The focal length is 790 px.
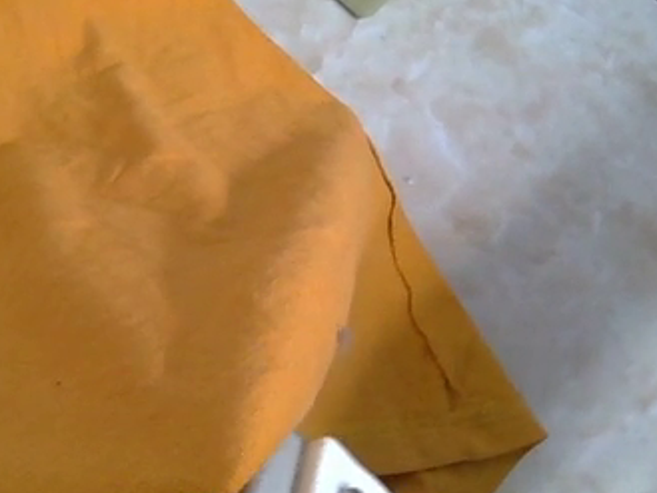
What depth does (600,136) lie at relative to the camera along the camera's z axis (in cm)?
48.8

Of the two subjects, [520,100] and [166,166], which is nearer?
[166,166]

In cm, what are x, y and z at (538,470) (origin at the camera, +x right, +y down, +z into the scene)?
(9.4, 10.1, 37.0)

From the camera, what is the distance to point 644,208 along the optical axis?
47.8 cm

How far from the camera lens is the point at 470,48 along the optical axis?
47.0cm

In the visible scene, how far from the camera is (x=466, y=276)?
1.307 feet

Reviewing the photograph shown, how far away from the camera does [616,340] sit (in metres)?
0.43

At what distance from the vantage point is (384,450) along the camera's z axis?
32.6 cm

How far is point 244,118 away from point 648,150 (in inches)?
10.96

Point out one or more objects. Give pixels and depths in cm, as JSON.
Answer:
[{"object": "cream marbled bench", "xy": [588, 228], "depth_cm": 45.1}]

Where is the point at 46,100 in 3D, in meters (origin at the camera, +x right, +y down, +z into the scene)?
(-0.117, -0.061, 0.315)

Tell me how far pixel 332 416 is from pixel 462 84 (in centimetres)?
21.8

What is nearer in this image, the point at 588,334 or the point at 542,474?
the point at 542,474

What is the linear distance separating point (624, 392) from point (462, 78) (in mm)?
186

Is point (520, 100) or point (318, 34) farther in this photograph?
point (520, 100)

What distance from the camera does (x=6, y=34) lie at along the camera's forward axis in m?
0.32

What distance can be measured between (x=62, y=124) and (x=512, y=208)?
0.785 ft

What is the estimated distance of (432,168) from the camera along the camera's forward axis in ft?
1.37
